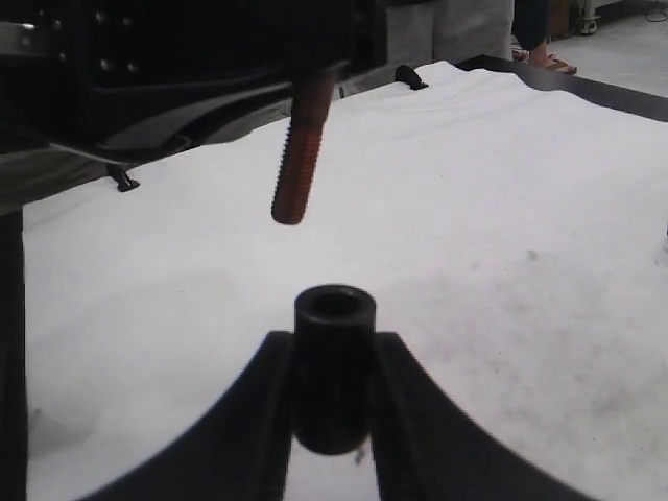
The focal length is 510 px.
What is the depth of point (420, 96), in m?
0.68
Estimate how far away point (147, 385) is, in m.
0.33
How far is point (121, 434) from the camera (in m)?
0.30
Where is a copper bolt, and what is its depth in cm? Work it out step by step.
Pixel: (311, 99)
Opposite edges: (287, 223), (317, 74)
Size in pixels = √((317 - 287)² + (223 - 74)²) = 152 px
Physical size ≈ 3.9 cm
Distance from the camera = focal length · physical size / size in pixels = 510 · 3.9 / 152 = 13.1 cm
